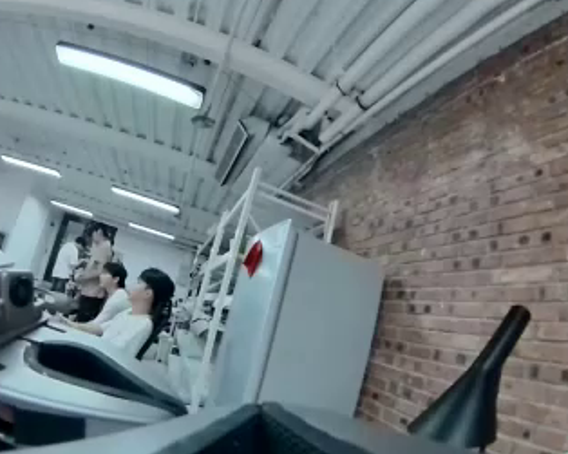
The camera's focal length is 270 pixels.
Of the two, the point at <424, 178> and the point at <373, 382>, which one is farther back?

Of the point at <424, 178> and the point at <373, 382>, the more remote from the camera is the point at <424, 178>.

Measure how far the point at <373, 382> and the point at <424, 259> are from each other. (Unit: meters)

distance from the point at <373, 382> to the point at <424, 259> is roughly 0.60 metres

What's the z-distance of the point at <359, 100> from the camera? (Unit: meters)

The camera sees the point at <359, 100> at a depth of 1.64 metres.

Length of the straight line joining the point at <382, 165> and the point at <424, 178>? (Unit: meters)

In the real scene, the point at <382, 165> and the point at <424, 178> are separated by 0.40 metres, point to point.

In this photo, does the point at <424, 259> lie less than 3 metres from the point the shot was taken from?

yes

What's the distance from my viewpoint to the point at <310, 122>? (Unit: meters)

The range from the camera to the point at <310, 122> is 1.92 metres.

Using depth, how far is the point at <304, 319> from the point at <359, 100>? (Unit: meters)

The vector from the point at <304, 319> to the point at <359, 100> has a length of 1.36 metres.

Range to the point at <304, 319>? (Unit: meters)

Relative to the camera, the point at <304, 319> sits at a depth of 1.02 metres.

